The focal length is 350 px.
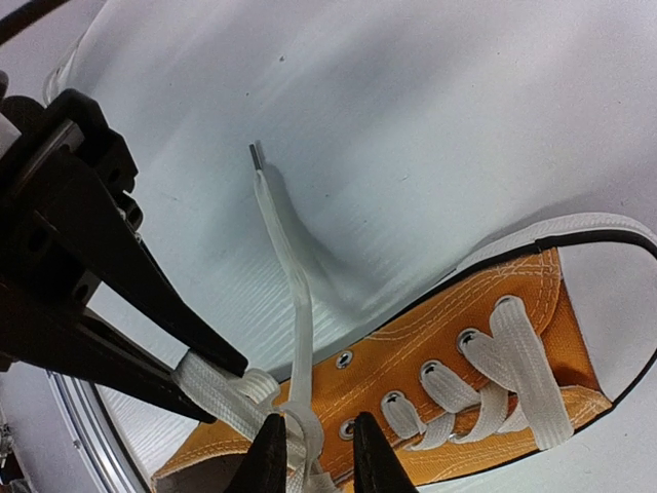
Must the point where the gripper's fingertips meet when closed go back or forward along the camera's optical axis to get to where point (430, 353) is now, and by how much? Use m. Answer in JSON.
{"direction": "forward", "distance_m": 0.023}

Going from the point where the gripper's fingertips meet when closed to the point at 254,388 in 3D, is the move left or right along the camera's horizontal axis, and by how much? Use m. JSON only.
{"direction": "left", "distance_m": 0.023}

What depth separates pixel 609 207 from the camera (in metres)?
0.121

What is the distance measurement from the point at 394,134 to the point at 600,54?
0.119 m

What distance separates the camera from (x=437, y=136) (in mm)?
157

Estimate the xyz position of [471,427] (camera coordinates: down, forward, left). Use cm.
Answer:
(6.1, 10.1, -5.1)

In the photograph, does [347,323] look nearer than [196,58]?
Yes

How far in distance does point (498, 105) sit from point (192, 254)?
199mm

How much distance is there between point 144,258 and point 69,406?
348 mm

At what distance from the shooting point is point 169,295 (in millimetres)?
93

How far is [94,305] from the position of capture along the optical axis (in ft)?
0.926

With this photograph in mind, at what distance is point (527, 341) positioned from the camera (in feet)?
0.286

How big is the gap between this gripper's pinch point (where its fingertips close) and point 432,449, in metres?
0.050

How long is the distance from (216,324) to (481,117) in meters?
0.190

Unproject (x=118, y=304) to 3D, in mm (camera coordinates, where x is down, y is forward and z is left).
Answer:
(48, 263, 171)

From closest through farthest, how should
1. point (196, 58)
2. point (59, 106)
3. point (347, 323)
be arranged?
point (59, 106) → point (347, 323) → point (196, 58)

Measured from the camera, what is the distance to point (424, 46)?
15.9 cm

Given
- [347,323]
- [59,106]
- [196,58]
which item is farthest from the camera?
[196,58]

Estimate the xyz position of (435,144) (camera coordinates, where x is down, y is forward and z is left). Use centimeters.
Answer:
(-4.9, 15.7, -5.4)

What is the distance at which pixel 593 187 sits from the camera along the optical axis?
0.124 meters

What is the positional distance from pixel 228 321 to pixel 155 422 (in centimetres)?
12.9

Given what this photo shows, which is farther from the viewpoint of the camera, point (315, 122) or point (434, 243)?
point (315, 122)

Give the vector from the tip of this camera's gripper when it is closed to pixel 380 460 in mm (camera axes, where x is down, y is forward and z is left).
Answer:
(-4, -26, -11)

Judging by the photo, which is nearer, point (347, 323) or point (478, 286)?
point (478, 286)

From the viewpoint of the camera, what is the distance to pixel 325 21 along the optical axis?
0.185 metres

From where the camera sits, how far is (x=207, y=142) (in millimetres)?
221

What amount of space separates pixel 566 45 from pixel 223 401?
211 millimetres
